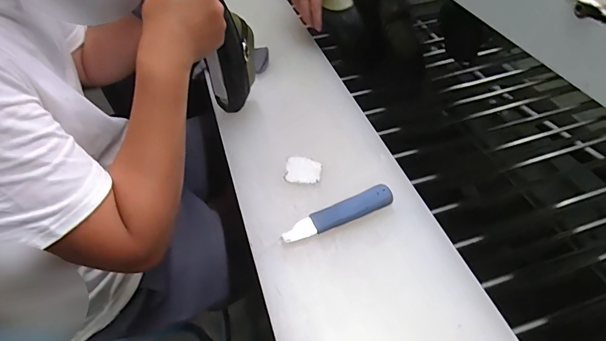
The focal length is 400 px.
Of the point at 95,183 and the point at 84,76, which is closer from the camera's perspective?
the point at 95,183

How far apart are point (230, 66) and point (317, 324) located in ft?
1.267

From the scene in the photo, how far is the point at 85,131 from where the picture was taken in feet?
1.518

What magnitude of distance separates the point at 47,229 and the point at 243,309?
817 millimetres

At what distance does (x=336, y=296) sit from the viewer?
47.2 centimetres

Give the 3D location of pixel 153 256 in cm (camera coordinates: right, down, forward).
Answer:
(-17.0, 9.7, 45.3)

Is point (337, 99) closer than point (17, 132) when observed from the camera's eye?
No

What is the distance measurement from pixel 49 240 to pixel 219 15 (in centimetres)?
29.9

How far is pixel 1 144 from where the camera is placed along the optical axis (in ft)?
1.123

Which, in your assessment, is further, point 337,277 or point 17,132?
point 337,277

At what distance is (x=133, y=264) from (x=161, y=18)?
274 mm

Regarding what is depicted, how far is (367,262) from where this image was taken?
0.493 metres

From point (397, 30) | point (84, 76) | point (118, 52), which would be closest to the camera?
point (118, 52)

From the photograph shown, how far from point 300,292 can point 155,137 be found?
0.250m

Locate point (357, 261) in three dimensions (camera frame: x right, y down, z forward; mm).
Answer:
(68, 113, 495)

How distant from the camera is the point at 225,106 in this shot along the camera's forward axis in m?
0.679

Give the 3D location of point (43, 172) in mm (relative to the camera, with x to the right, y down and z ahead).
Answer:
(-240, 2, 369)

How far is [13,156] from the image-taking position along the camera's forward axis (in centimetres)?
34.9

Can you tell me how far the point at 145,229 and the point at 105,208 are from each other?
1.79 inches

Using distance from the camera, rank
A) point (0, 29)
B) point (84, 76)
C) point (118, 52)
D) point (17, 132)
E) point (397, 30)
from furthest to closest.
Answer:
point (397, 30) → point (84, 76) → point (118, 52) → point (0, 29) → point (17, 132)

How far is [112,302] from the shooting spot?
61.4 centimetres

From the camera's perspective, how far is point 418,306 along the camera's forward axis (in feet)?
1.482

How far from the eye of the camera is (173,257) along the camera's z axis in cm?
61.7
